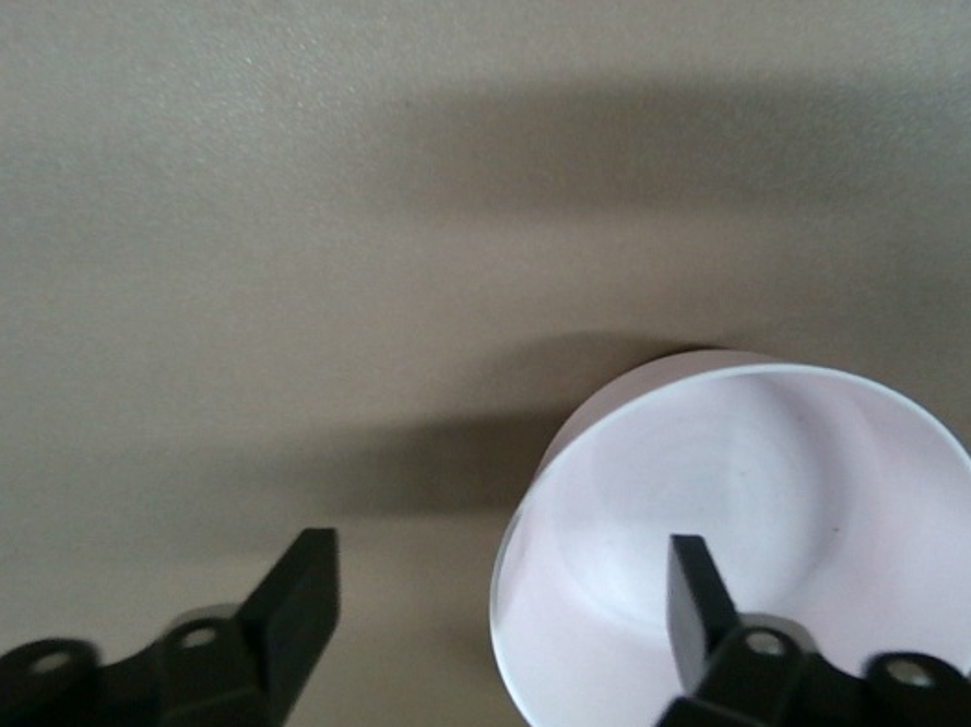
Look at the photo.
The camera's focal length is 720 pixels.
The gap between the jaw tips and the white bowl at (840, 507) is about 9.4 centimetres.
